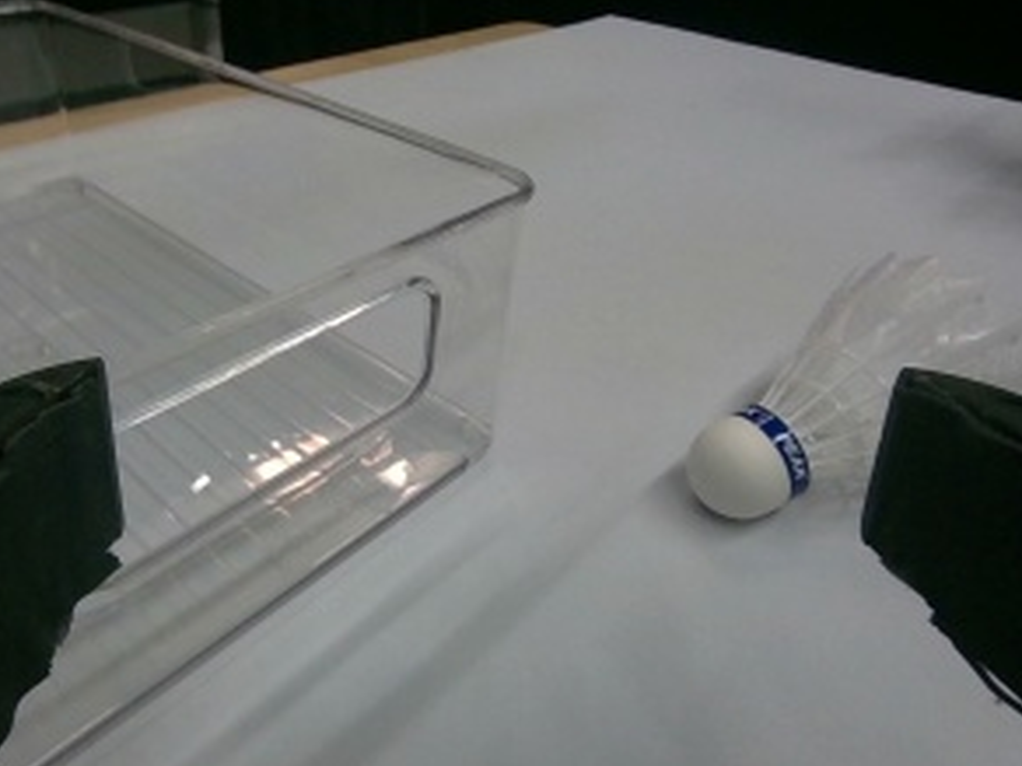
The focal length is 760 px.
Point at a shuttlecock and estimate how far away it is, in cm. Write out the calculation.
Position in the image: (908, 316)
Edge pixels: (689, 474), (990, 309)
Apparent size = sqrt((990 - 689)**2 + (474 - 309)**2) = 343 px
Physical size ~ 8.0 cm
Depth = focal length * physical size / apparent size = 760 * 8.0 / 343 = 17.7 cm
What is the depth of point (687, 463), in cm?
19.4
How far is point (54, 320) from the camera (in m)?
0.254
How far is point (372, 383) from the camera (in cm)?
23.6
